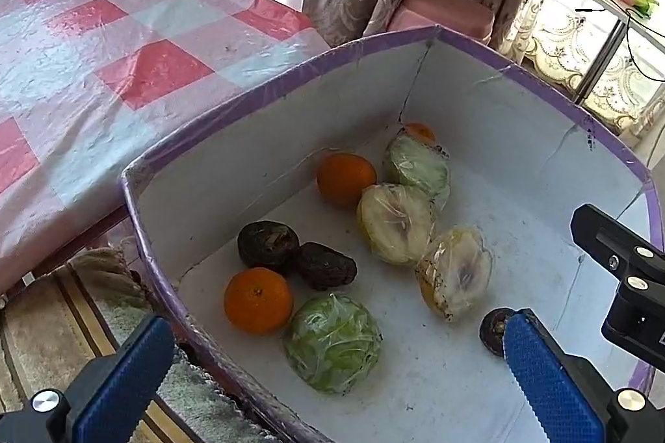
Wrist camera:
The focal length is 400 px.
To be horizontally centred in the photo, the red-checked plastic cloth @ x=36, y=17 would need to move right.
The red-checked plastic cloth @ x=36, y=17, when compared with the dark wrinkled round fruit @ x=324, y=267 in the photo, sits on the left.
